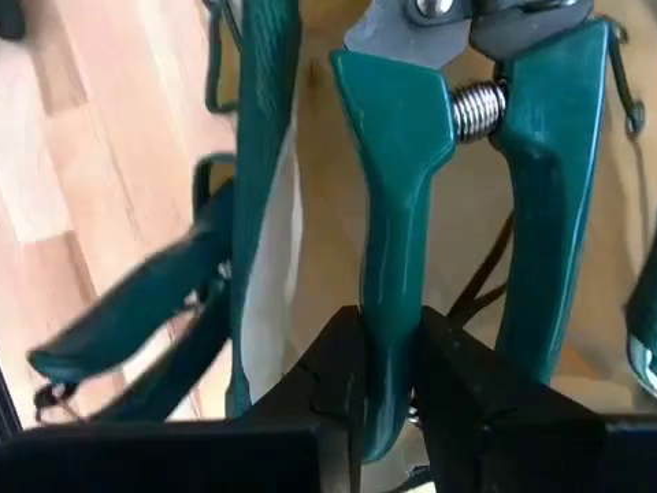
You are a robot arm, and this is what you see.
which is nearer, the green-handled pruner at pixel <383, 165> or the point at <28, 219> the green-handled pruner at pixel <383, 165>
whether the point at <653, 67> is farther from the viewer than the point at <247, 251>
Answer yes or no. yes
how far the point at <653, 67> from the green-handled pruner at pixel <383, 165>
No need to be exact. 8 inches
